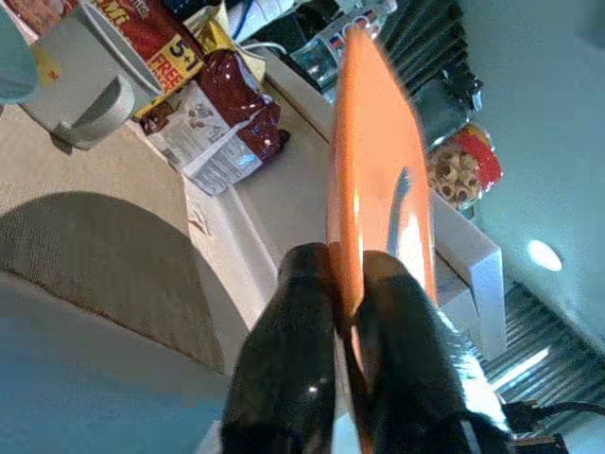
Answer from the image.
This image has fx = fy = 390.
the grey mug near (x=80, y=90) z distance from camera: 27.1 centimetres
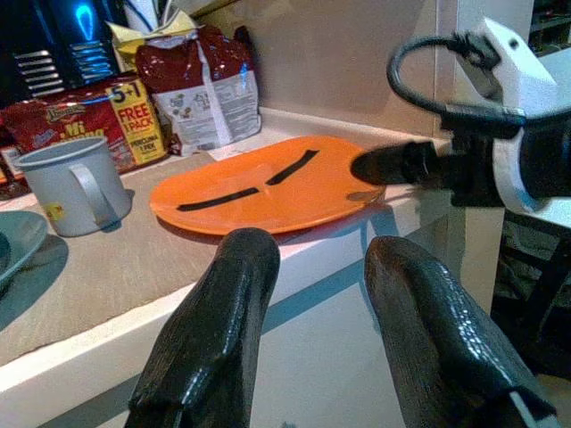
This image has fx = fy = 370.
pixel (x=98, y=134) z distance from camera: 49.8 centimetres
